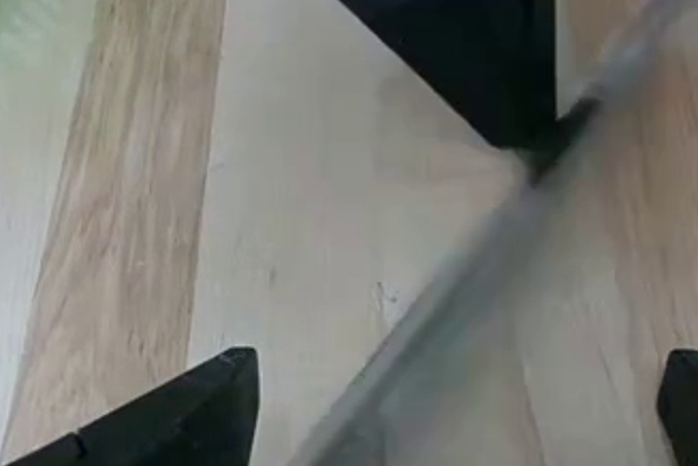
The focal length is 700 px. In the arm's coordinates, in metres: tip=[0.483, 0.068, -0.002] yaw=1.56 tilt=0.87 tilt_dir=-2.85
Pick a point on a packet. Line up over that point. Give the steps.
Packet: at (398, 353)
Spot straight below the gripper: (486, 400)
Gap right in the image ≈ -0.016 m
Gap up in the image ≈ 0.010 m
Image right, in the arm's axes = (cos(yaw), sin(yaw)) = (cos(1.56), sin(1.56)) = (0.011, 1.000)
Image up, in the arm's axes = (-sin(yaw), cos(yaw)) = (-1.000, 0.011)
Move = gap right · image right + gap up · image up = -0.016 · (0.011, 1.000) + 0.010 · (-1.000, 0.011) = (-0.010, -0.016) m
Goal = tip + move = (0.483, 0.068) + (-0.010, -0.016) = (0.473, 0.052) m
Length of the move = √((-0.010)² + (-0.016)²) = 0.019 m
Already lined up (within 0.02 m)? 0.019 < 0.02, so yes
